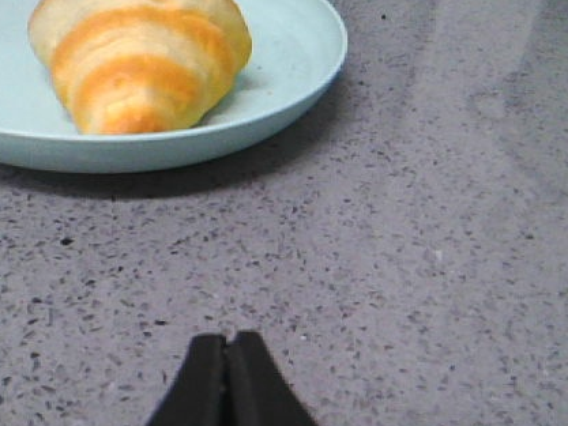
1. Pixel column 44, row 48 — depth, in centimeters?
24 centimeters
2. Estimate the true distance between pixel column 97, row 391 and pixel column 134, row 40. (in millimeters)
122 millimeters
